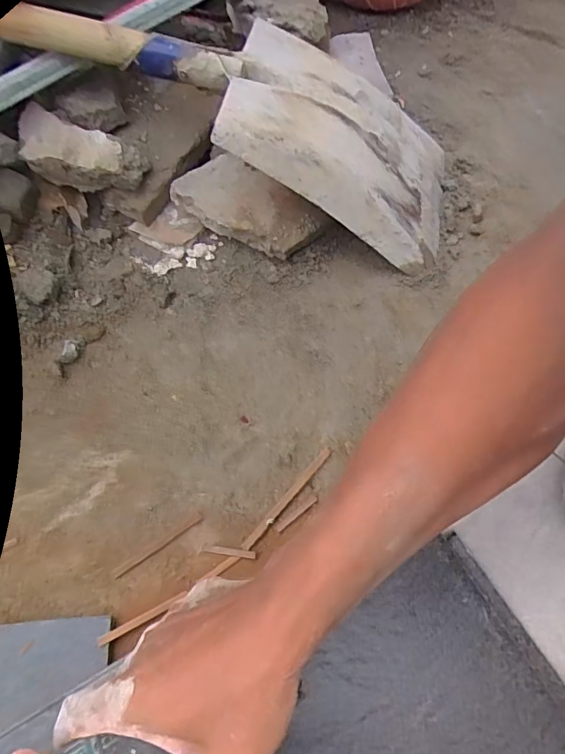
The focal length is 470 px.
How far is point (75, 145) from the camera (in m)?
0.535
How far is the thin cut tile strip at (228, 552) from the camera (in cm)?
45.0
